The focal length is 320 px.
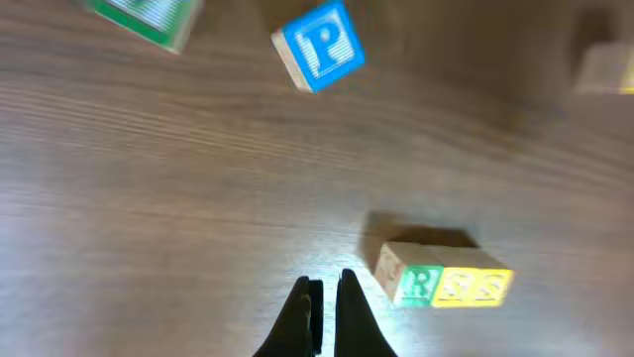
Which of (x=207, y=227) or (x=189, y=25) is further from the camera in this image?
(x=207, y=227)

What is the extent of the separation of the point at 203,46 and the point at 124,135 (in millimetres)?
59

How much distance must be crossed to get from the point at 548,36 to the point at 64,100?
11.18 inches

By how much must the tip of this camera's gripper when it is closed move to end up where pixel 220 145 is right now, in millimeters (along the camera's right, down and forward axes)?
(-52, -52, 77)

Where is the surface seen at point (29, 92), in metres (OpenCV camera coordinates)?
(-0.129, -0.039, 0.142)

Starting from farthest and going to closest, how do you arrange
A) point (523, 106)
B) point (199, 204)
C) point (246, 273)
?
point (523, 106) → point (246, 273) → point (199, 204)

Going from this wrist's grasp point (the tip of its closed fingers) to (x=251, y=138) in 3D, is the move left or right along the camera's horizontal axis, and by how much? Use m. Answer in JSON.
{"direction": "left", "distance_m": 0.036}

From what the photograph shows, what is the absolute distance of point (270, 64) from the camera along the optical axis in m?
0.17

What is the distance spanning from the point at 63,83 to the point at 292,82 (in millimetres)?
106

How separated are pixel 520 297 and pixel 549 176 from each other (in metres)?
0.12

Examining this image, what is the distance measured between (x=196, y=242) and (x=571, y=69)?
27.7 centimetres

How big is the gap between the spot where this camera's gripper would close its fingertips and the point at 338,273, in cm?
12.9

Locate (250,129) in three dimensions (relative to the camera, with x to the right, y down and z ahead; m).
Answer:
(-0.037, -0.027, 0.175)

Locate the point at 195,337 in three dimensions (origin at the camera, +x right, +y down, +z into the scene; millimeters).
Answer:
(-78, 101, 204)

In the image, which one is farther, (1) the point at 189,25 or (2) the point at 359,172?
(2) the point at 359,172

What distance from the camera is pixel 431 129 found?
20.7 centimetres

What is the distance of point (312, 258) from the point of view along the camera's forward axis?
211mm

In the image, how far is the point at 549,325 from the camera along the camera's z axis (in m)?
0.31

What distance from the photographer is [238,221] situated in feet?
0.62

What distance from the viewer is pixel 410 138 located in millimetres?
205

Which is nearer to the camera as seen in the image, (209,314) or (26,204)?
(26,204)

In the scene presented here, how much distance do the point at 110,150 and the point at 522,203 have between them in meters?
0.28

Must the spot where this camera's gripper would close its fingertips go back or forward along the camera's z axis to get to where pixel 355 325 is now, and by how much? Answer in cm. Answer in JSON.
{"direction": "back", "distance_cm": 2.7}

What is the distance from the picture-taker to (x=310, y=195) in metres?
0.20

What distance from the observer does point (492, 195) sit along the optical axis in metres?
0.24

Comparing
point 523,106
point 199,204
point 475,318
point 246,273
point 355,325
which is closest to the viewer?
point 355,325

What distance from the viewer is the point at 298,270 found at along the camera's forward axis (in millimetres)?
210
